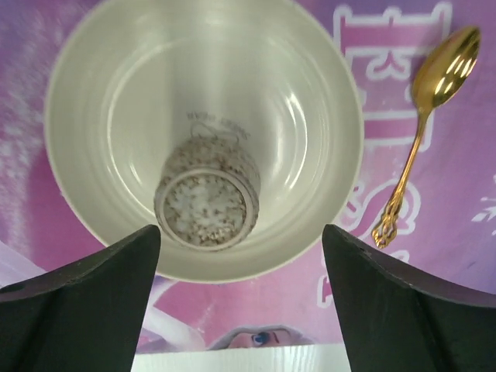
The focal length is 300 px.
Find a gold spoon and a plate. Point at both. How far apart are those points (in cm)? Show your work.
Gold spoon: pixel (422, 116), depth ≈ 21.1 cm
Plate: pixel (116, 94), depth ≈ 19.4 cm
Offset across the image ≈ 20.7 cm
Depth offset = 21.1 − 19.4 = 1.7 cm
Total distance = √(offset across the image² + depth offset²) = √(20.7² + 1.7²) = 20.8 cm
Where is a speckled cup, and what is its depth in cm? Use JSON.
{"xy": [206, 203], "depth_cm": 18.7}
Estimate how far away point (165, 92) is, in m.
0.197
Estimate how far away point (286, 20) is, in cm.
17.2
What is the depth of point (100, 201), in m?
0.211
